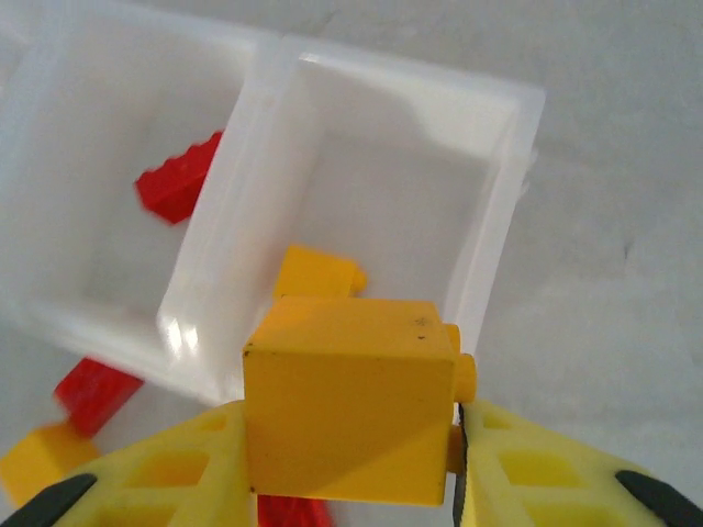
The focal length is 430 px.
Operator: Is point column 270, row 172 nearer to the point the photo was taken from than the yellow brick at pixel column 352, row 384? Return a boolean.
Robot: False
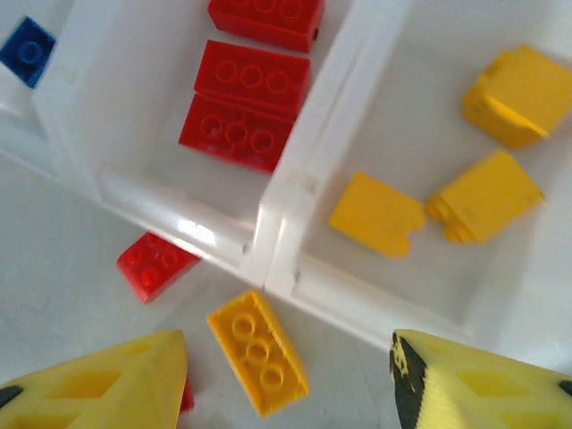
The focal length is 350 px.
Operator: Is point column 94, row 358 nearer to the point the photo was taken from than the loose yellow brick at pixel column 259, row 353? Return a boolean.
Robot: True
